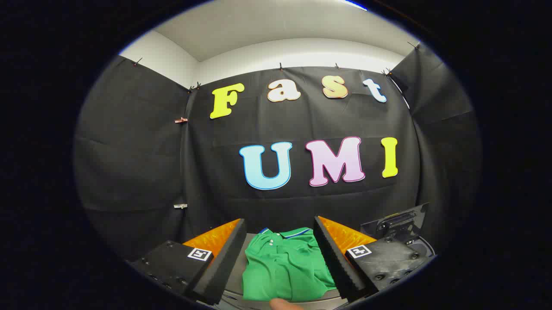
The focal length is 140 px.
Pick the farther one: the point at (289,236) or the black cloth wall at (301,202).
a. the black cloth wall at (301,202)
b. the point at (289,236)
a
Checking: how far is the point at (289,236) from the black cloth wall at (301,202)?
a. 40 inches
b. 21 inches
b
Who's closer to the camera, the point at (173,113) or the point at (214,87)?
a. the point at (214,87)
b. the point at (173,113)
b
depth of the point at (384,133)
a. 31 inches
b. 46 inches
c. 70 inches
a
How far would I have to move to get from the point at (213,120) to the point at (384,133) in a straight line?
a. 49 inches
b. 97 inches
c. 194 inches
a
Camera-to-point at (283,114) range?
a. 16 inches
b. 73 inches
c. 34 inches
c
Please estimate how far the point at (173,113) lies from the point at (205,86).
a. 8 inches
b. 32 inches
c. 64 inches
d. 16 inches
d
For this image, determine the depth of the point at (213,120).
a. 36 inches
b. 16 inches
a
